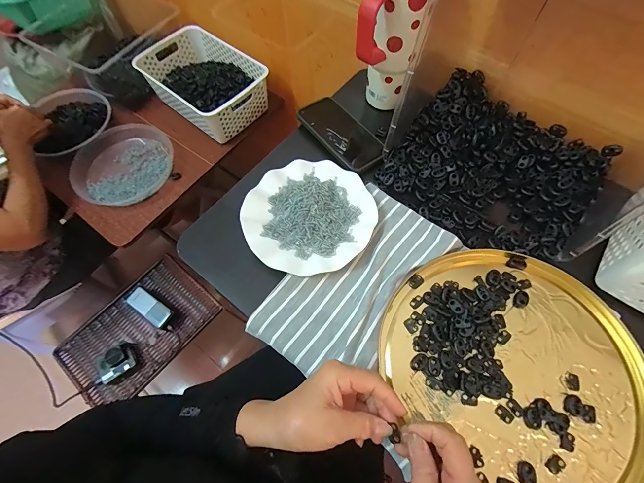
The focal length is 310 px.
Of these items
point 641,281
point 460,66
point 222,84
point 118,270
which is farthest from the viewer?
point 118,270

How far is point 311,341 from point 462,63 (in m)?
0.48

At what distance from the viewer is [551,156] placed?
453mm

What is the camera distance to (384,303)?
0.41 m

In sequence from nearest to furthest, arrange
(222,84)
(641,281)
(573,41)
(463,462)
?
1. (463,462)
2. (641,281)
3. (573,41)
4. (222,84)

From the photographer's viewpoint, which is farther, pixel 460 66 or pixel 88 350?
pixel 88 350

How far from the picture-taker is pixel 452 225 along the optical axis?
45.0 centimetres

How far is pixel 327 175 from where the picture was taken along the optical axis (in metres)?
0.48

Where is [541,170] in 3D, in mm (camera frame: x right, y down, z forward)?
(323, -104, 460)

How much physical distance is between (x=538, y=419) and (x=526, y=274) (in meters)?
0.17

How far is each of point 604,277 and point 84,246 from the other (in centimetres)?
111.2

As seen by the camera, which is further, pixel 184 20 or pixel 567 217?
pixel 184 20

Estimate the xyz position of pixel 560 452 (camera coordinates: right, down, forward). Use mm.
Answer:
(252, 223, 330)

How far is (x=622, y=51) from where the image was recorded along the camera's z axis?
1.242 feet

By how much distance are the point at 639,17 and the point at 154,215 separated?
2.837 feet

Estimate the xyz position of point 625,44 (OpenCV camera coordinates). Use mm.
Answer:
(362, -235, 373)

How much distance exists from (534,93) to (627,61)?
9.9cm

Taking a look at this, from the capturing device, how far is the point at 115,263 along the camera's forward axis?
1.25m

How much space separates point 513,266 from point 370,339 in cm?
22.1

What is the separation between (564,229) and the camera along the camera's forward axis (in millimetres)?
418

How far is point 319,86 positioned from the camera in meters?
0.75

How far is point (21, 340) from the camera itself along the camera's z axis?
36.07 inches

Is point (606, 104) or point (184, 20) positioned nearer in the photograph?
point (606, 104)
